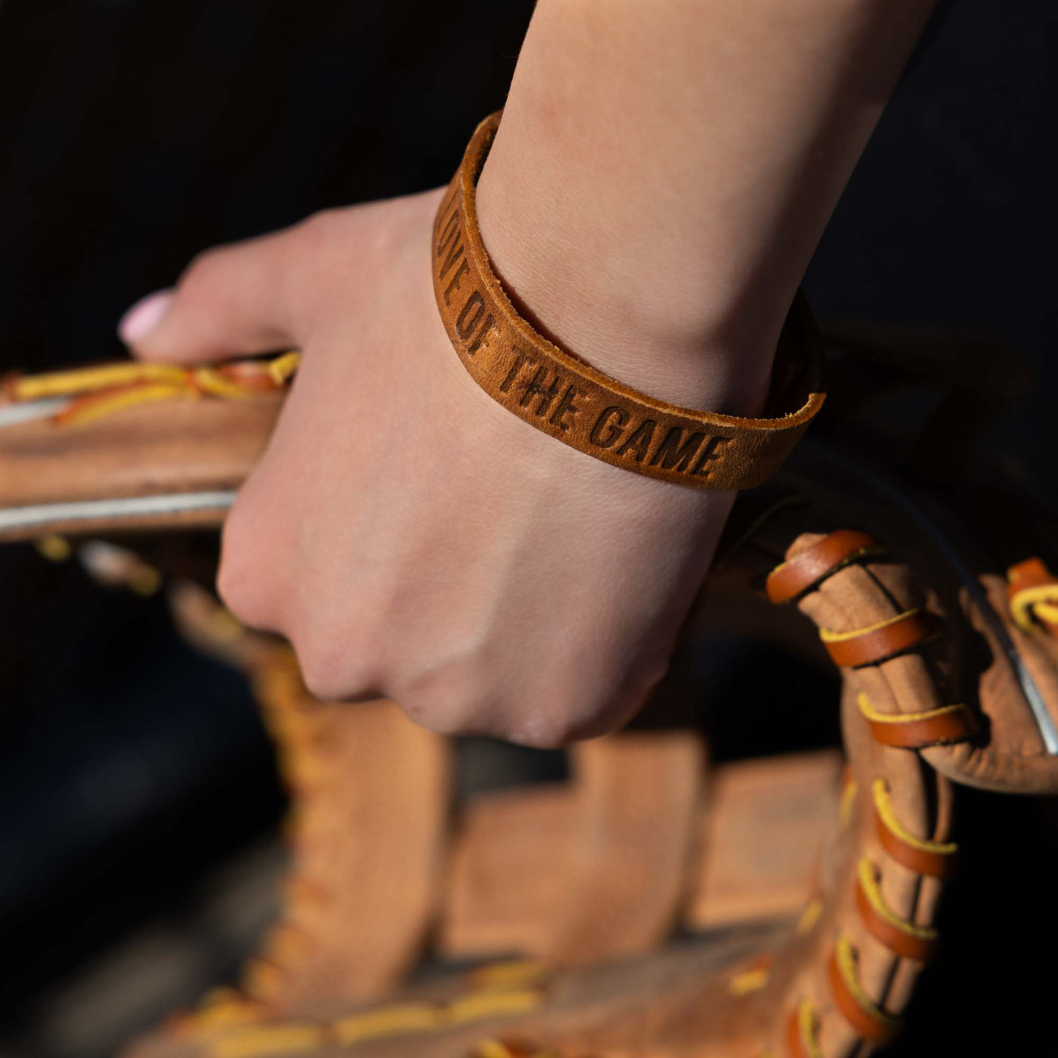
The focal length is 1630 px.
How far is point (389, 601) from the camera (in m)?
0.273
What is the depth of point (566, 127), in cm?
23.9
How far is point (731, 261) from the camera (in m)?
0.239
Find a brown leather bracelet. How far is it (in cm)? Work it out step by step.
Position in the image: (590, 389)
Edges: (435, 275), (778, 465)
Apparent size = sqrt((778 - 435)**2 + (465 - 275)**2) = 392 px
Physical size ~ 6.0 cm
Depth = focal length * physical size / apparent size = 1630 * 6.0 / 392 = 24.9 cm
